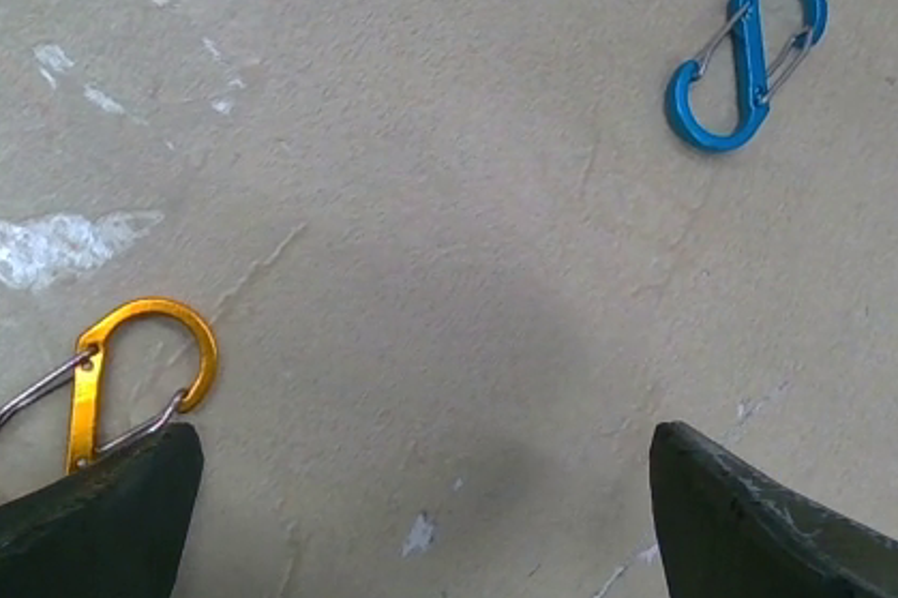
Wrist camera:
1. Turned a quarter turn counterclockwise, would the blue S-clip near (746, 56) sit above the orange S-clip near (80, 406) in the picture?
yes
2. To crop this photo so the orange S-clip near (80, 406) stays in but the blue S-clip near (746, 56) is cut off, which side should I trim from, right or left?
right
